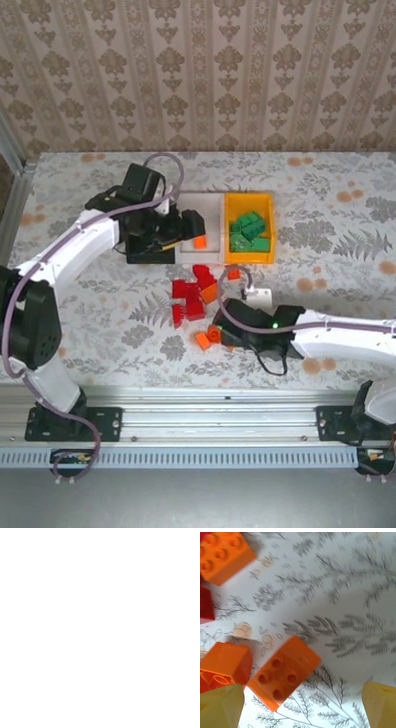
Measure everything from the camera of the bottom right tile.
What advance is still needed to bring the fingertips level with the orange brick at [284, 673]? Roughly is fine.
3 centimeters
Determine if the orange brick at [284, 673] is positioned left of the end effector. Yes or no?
yes
